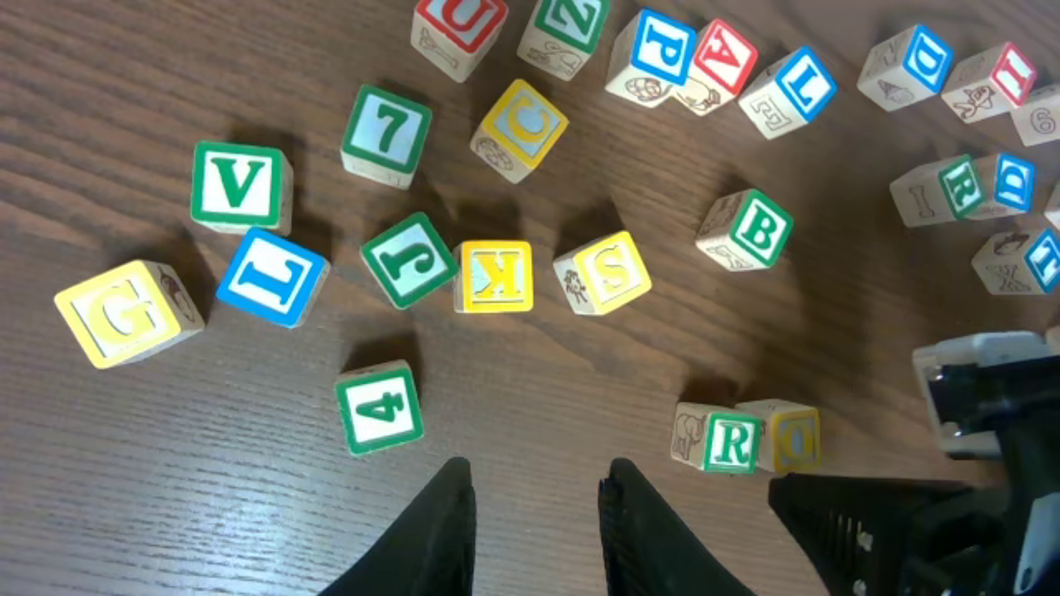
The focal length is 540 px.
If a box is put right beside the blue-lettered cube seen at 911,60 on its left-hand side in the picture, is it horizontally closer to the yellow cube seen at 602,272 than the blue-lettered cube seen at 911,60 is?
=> yes
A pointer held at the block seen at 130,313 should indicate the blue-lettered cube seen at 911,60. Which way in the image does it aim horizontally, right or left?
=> right
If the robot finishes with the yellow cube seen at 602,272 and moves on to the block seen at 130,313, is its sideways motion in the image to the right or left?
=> left
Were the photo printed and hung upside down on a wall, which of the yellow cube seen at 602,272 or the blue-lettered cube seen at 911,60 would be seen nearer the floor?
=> the blue-lettered cube
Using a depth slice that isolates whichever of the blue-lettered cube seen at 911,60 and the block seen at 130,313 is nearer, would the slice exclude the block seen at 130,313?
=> no
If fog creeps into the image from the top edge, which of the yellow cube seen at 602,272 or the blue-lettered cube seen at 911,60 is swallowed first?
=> the blue-lettered cube
